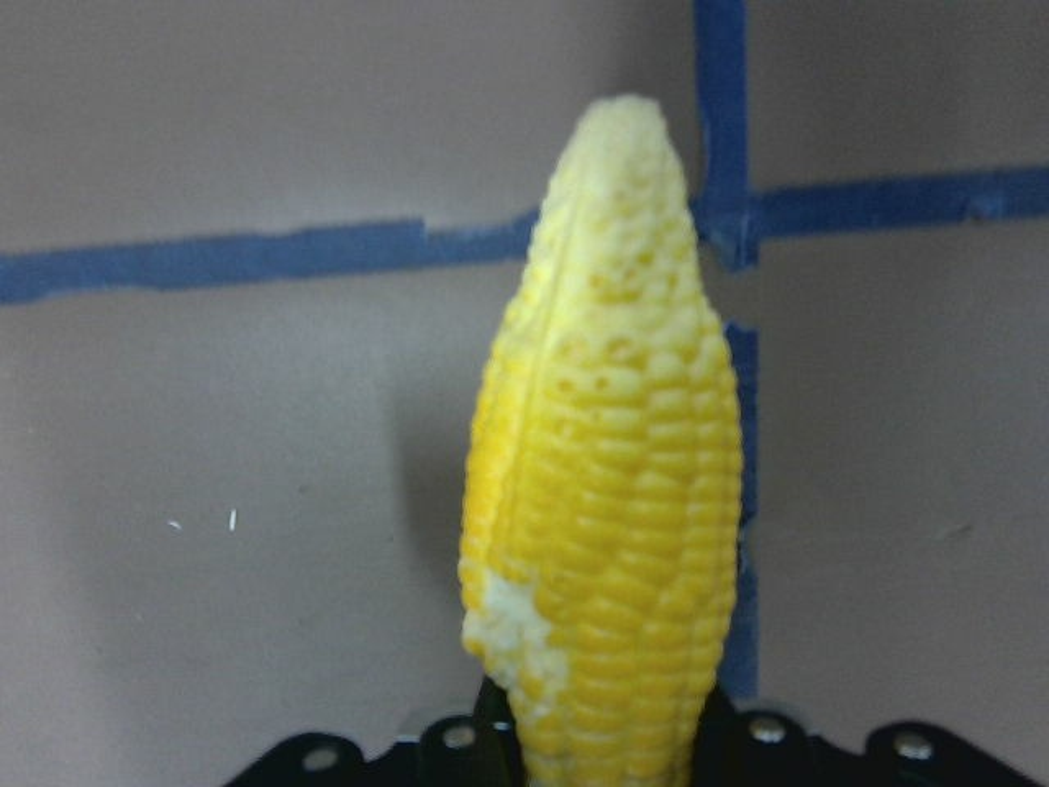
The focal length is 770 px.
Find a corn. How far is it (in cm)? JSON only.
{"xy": [602, 500], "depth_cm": 11.2}
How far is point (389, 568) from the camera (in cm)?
18.5
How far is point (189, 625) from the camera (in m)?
0.19
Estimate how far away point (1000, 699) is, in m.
0.19
